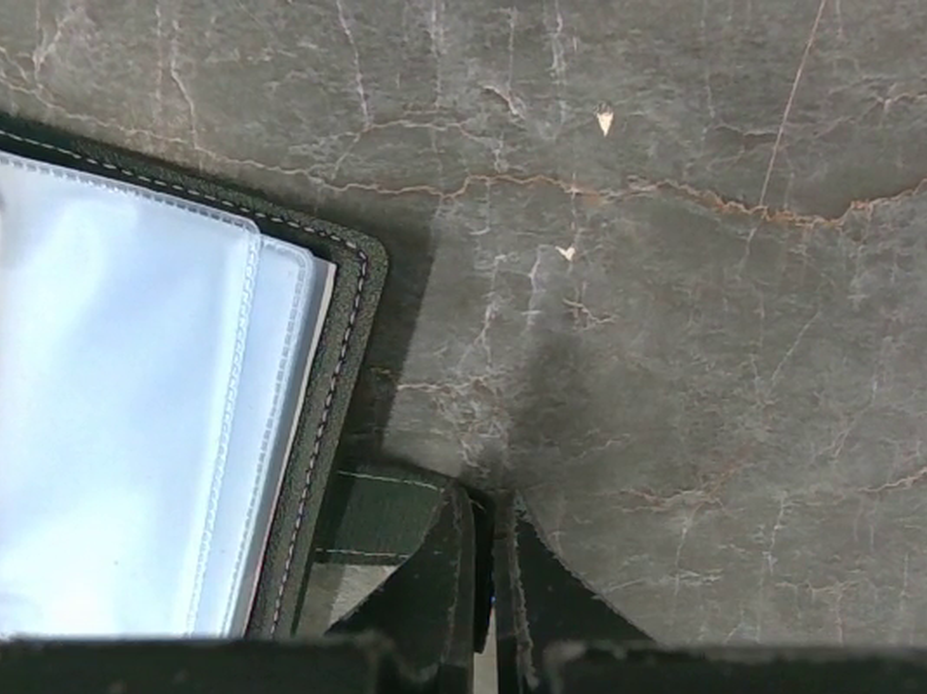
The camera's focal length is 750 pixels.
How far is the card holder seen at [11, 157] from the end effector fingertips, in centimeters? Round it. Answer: Roughly 10 centimeters.
